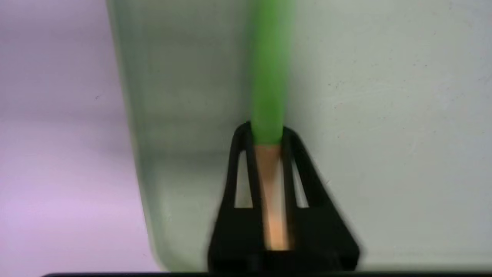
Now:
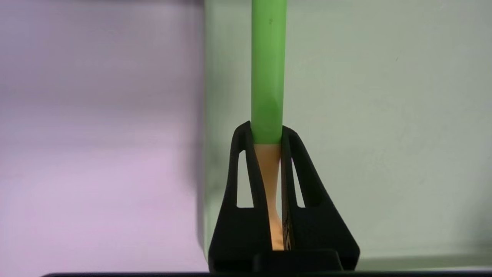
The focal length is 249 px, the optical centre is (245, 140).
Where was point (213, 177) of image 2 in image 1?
[157, 147]
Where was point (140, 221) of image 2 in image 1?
[64, 207]
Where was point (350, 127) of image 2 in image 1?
[391, 59]
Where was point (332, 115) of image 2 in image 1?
[359, 37]
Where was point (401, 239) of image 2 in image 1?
[457, 239]
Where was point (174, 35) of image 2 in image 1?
out of view
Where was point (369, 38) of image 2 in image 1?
out of view
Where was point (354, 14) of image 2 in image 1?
out of view
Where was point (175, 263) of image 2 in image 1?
[125, 260]
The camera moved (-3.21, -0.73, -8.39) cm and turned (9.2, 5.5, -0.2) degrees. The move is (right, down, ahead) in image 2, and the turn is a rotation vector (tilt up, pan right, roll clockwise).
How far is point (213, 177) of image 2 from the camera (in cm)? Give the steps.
Same point in image 1: (157, 147)
Lens distortion: small
With the camera's turn undone = (157, 147) rotated by (-9.2, -5.5, 0.2) degrees = (127, 188)
Parallax in x = 127 − 213 = -86 px
Pixels from centre = 127 − 245 = -118 px
Depth = (focal length × move right − pixels from centre × move ahead) / parallax = (249 × (-3.21) − (-118) × (-8.39)) / (-86) = (-799.29 − 990.02) / (-86) = -1789.31 / (-86) = 20.8 cm
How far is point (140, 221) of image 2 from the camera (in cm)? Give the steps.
Same point in image 1: (64, 207)
Lens distortion: small
With the camera's turn undone = (64, 207) rotated by (-9.2, -5.5, 0.2) degrees = (11, 259)
Parallax in x = 11 − 140 = -129 px
Pixels from centre = 11 − 245 = -234 px
Depth = (focal length × move right − pixels from centre × move ahead) / parallax = (249 × (-3.21) − (-234) × (-8.39)) / (-129) = (-799.29 − 1963.26) / (-129) = -2762.55 / (-129) = 21.4 cm
